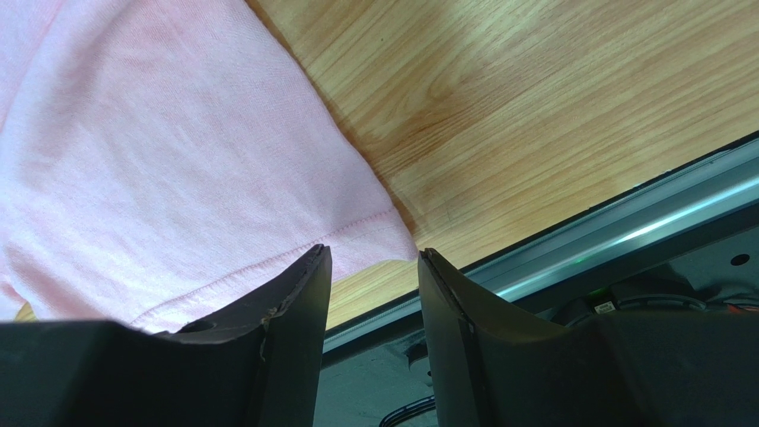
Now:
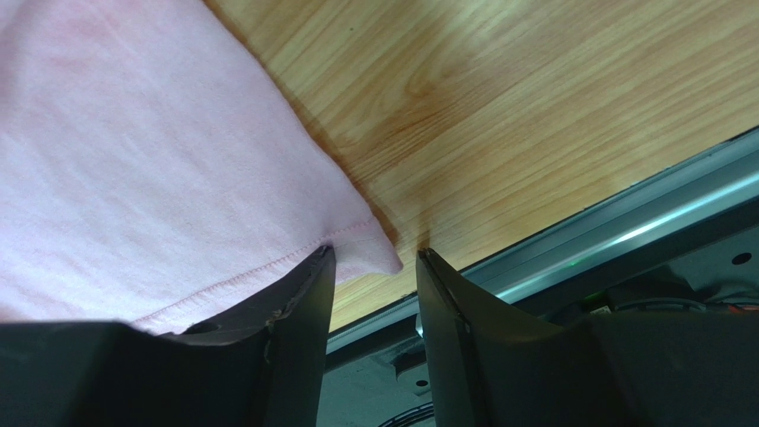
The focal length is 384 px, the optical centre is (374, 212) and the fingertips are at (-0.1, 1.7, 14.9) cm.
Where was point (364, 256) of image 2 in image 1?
[384, 243]
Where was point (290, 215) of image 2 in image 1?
[318, 203]
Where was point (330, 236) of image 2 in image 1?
[352, 226]
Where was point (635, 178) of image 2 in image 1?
[637, 180]
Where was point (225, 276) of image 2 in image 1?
[255, 260]
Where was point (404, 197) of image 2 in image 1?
[423, 191]
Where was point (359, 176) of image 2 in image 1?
[383, 170]
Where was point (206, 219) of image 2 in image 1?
[242, 205]
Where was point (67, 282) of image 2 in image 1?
[116, 260]
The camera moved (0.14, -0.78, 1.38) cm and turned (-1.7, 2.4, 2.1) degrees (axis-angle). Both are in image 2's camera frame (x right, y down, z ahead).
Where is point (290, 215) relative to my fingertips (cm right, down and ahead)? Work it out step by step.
Match in image 1: (318, 203)
Lens distortion: small
Without the rotation = (318, 203) rotated by (1.7, -2.4, -2.1) degrees = (301, 194)
Disparity in y = 194 - 215 = -21 px
Pixels from centre = 194 - 212 = -18 px
Depth = (focal length · move down - pixels from centre · move ahead) / disparity = (384 · (-0.78) - (-18) · 1.38) / (-21) = (-299.52 - (-24.84)) / (-21) = -274.68 / (-21) = 13.1 cm
Right of the camera = (x - centre x) · depth / focal length = (290 - 374) · 13.1 / 384 = -2.9 cm
Down from the camera = (y - centre y) · depth / focal length = (215 - 212) · 13.1 / 384 = 0.1 cm
From the fingertips = (right, down, depth) - fingertips = (-2.9, 0.1, 13.1) - (-0.1, 1.7, 14.9) = (-2.8, -1.6, -1.8) cm
Is that point where the fingertips would close? no
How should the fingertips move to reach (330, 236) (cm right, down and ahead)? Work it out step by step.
Match in image 1: (352, 226)
Lens distortion: small
Without the rotation = (352, 226) rotated by (1.7, -2.4, -2.1) degrees = (336, 216)
Disparity in y = 216 - 236 = -20 px
Pixels from centre = 216 - 212 = 4 px
Depth = (focal length · move down - pixels from centre · move ahead) / disparity = (384 · (-0.78) - 4 · 1.38) / (-20) = (-299.52 - 5.52) / (-20) = -305.04 / (-20) = 15.3 cm
Right of the camera = (x - centre x) · depth / focal length = (330 - 374) · 15.3 / 384 = -1.8 cm
Down from the camera = (y - centre y) · depth / focal length = (236 - 212) · 15.3 / 384 = 1.0 cm
From the fingertips = (right, down, depth) - fingertips = (-1.8, 1.0, 15.3) - (-0.1, 1.7, 14.9) = (-1.7, -0.7, 0.4) cm
Is that point where the fingertips would close? maybe
